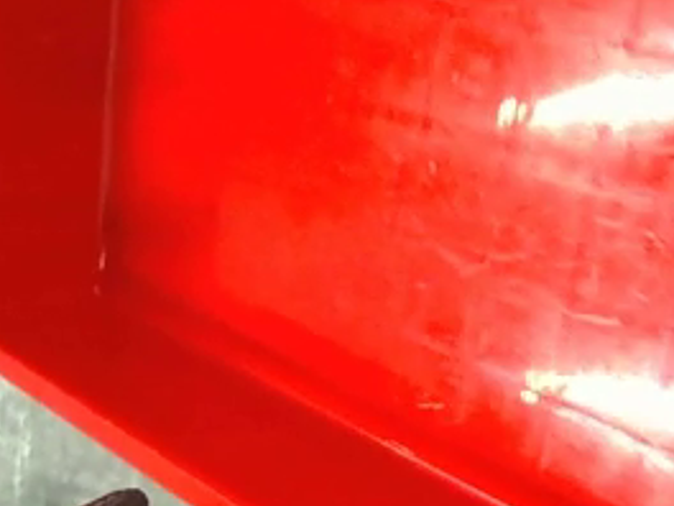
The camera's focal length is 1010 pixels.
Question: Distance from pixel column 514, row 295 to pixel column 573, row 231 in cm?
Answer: 3.3

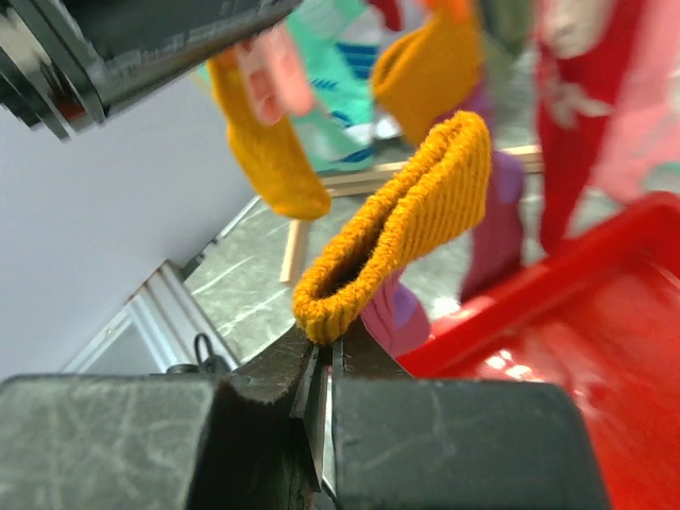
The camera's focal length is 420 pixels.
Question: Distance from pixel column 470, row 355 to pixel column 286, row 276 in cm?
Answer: 23.8

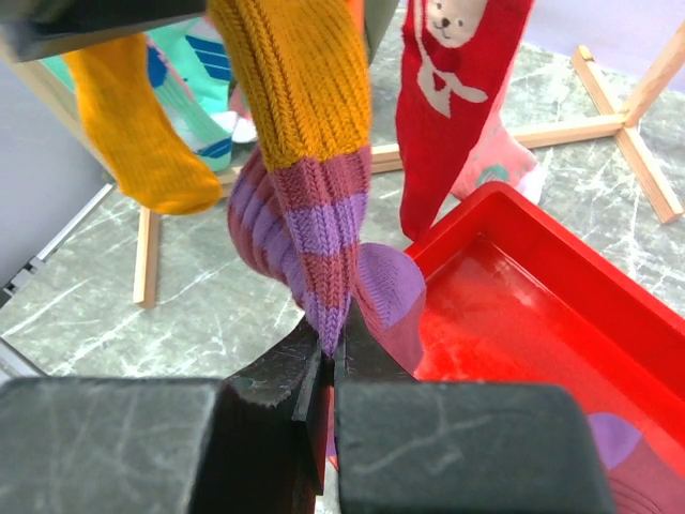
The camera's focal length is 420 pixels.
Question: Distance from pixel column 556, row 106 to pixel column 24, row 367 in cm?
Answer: 71.1

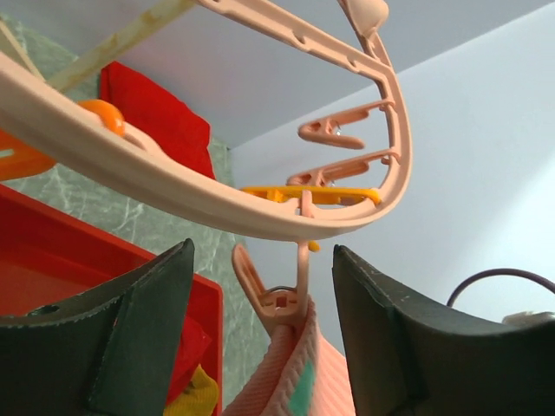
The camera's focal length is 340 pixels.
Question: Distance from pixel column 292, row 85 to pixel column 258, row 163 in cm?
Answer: 25.3

